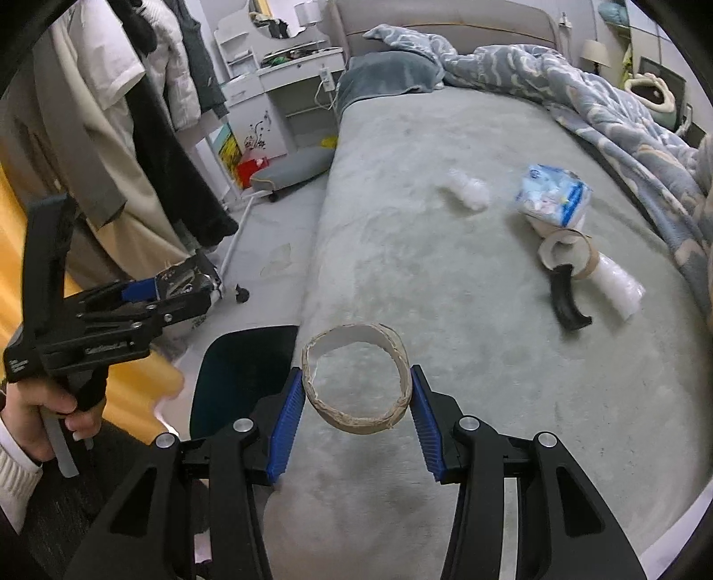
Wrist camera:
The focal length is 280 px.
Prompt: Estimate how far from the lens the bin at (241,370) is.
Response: 16.1 in

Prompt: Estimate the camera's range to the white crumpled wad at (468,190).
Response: 9.9 in

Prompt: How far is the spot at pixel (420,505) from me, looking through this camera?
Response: 4.7 in

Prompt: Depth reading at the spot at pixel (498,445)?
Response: 2.5 in

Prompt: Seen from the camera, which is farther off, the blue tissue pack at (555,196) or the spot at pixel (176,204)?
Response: The spot at pixel (176,204)

